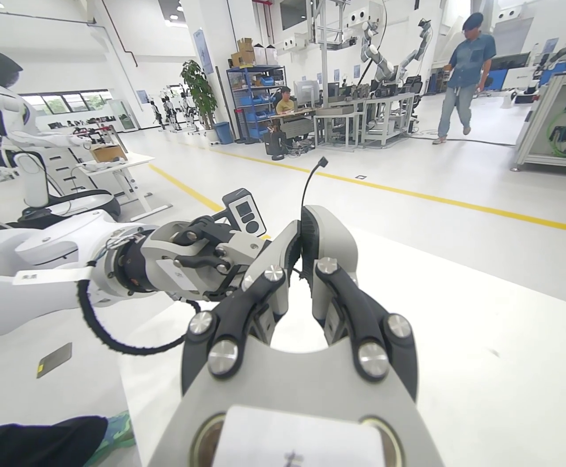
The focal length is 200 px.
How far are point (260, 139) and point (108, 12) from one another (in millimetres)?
4715

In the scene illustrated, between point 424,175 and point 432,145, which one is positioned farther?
point 432,145

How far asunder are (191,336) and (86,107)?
7.742 meters

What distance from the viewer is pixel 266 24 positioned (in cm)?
584.5

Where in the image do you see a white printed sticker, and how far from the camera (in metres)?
(301,438), 0.044 metres

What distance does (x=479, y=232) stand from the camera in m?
1.507

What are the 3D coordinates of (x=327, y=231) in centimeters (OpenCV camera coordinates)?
(1.4, 0.7, 9.9)

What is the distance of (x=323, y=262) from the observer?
8.7cm

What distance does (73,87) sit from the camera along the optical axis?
4696mm

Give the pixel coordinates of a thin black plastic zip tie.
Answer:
(323, 162)

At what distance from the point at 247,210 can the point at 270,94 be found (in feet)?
17.082

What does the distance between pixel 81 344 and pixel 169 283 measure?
62.31 inches

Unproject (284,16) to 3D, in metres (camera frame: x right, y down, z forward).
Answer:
(-0.450, -5.785, 5.644)

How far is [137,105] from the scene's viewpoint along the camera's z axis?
5.517m

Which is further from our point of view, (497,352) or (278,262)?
(497,352)

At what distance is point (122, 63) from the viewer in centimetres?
509.9

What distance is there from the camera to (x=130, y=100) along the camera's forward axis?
5.421 metres

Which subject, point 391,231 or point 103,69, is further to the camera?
point 103,69

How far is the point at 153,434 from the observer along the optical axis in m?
0.264
